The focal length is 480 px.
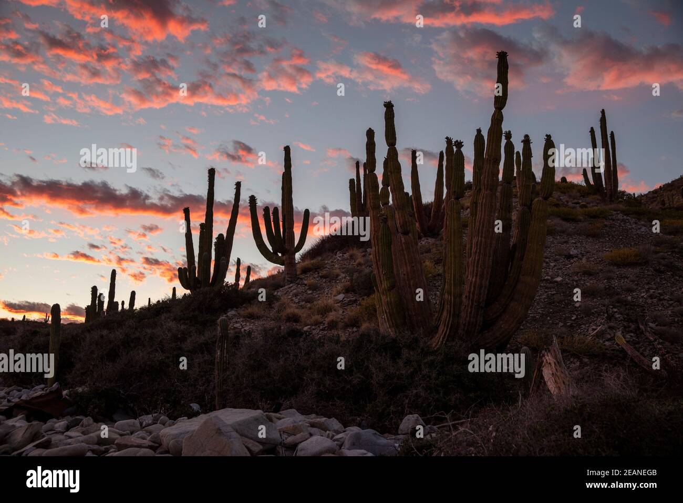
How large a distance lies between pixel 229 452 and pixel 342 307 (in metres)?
11.9

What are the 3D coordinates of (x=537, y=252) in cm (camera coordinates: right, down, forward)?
(407, 3, 987)

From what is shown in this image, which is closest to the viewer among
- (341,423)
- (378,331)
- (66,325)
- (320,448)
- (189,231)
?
(320,448)

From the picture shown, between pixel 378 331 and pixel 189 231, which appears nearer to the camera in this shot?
pixel 378 331

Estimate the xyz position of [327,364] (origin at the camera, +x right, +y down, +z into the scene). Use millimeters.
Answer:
(-276, 2248, 9438)

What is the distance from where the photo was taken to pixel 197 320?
649 inches

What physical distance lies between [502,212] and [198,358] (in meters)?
7.84

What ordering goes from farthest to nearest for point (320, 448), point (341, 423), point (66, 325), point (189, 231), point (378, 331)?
1. point (66, 325)
2. point (189, 231)
3. point (378, 331)
4. point (341, 423)
5. point (320, 448)

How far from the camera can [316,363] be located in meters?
9.54

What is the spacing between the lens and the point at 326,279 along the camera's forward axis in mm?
20656

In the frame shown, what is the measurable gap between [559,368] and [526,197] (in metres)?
4.90

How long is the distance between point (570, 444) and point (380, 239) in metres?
6.74

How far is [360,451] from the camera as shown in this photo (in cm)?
532

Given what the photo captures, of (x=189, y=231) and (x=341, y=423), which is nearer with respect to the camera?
(x=341, y=423)

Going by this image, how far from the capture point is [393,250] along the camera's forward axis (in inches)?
421

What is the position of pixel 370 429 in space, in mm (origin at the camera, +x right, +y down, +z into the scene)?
(391, 2429, 6492)

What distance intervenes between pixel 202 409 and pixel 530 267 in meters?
7.19

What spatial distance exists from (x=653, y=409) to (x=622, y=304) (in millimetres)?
10198

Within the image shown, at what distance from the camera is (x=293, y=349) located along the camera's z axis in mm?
10359

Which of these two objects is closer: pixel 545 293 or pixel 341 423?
pixel 341 423

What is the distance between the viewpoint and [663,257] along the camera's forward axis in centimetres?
1711

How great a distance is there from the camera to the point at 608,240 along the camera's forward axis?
20.1 meters
